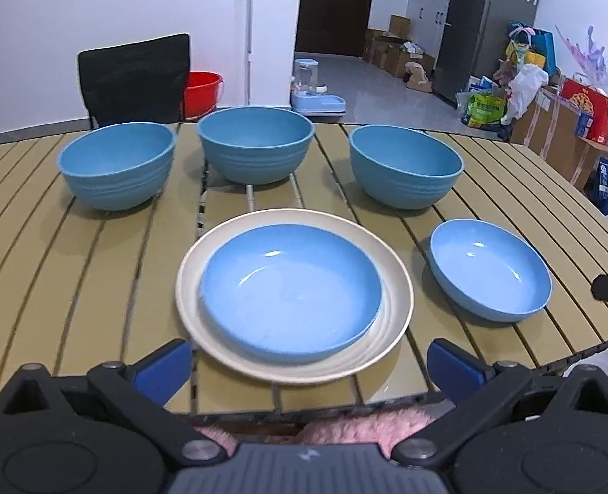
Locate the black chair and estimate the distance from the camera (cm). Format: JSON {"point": [134, 76], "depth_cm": 94.0}
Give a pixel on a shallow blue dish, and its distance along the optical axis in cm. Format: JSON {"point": [290, 292], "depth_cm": 31.7}
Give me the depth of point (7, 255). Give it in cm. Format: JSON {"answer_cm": 32.9}
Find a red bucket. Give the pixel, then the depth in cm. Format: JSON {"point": [204, 91], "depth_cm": 152.3}
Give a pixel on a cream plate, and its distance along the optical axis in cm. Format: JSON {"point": [396, 312], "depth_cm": 29.9}
